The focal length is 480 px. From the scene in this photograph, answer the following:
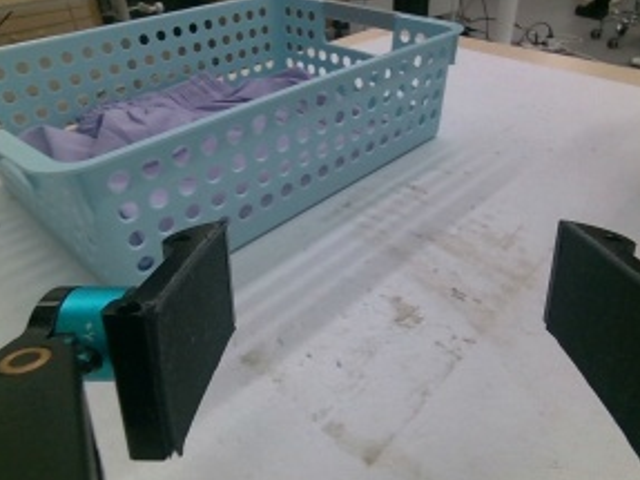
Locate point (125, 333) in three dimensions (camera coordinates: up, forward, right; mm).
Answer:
(-13, 69, -27)

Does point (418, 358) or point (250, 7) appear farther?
point (250, 7)

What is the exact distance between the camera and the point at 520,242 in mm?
274

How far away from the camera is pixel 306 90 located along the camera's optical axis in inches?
10.14

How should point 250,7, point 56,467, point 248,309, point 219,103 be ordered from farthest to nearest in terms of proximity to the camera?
point 250,7 > point 219,103 > point 248,309 > point 56,467

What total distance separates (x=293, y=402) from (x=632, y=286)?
145 millimetres

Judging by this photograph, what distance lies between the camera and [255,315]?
9.23 inches

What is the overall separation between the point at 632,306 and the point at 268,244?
0.22m

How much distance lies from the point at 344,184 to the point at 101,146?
0.15 m

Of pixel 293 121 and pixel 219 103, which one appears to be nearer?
pixel 293 121

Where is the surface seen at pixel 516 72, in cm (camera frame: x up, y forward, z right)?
(18.3, 51.7, 21.5)

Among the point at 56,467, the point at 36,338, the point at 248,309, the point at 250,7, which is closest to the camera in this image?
the point at 56,467

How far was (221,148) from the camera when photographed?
0.24 metres

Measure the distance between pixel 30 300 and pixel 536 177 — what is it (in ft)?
1.05

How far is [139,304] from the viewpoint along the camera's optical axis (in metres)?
0.07

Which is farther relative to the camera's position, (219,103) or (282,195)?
(219,103)

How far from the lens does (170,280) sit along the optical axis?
0.250ft

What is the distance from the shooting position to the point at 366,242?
27.9cm

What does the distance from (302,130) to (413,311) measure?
11.8 centimetres

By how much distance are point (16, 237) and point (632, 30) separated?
151.71 inches

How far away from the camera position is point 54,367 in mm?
64

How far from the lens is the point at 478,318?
0.23m

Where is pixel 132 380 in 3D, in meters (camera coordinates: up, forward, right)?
(-0.020, 0.071, -0.027)
